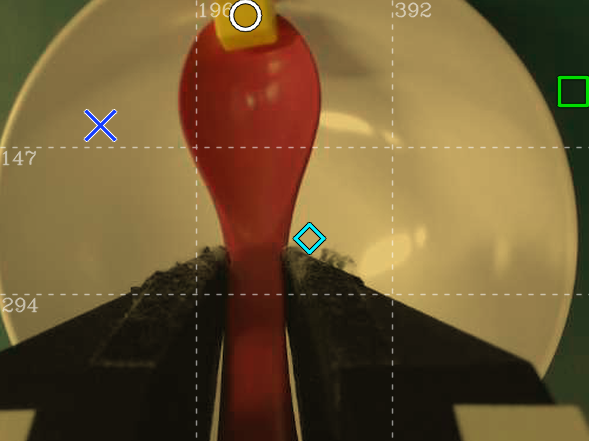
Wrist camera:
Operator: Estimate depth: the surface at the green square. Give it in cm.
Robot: 23.8
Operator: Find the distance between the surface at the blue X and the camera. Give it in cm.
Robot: 22.0
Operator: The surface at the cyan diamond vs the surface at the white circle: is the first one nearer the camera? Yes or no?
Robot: no
